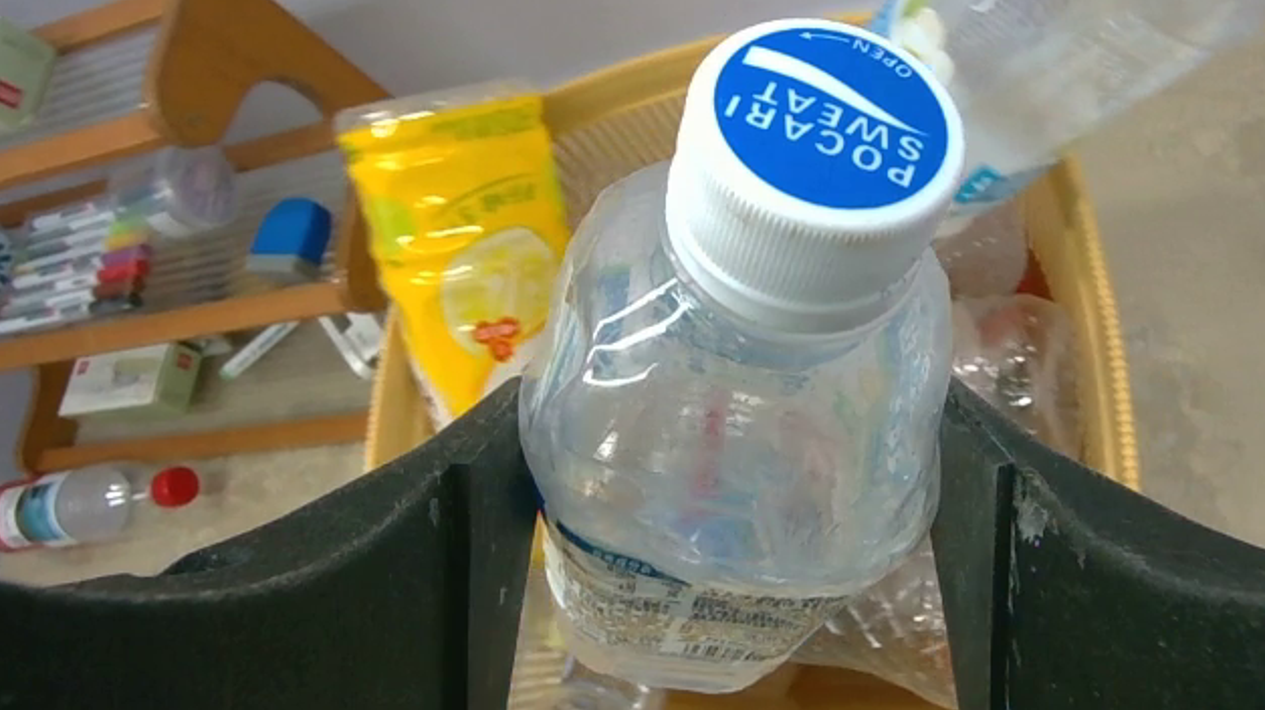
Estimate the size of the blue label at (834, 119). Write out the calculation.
Physical span: about 2.5 cm
Edges: (716, 94), (947, 143)
Span in pixels = sqrt((947 - 716)^2 + (143 - 94)^2) = 236 px
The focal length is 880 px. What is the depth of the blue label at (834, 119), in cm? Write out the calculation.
Distance from the camera = focal length * physical span / span in pixels = 880 * 2.5 / 236 = 9.3 cm
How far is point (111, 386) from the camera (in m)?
0.729
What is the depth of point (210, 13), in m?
0.444
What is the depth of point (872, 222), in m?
0.085
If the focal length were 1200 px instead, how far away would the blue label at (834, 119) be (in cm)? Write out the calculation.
Distance from the camera = focal length * physical span / span in pixels = 1200 * 2.5 / 236 = 12.7 cm
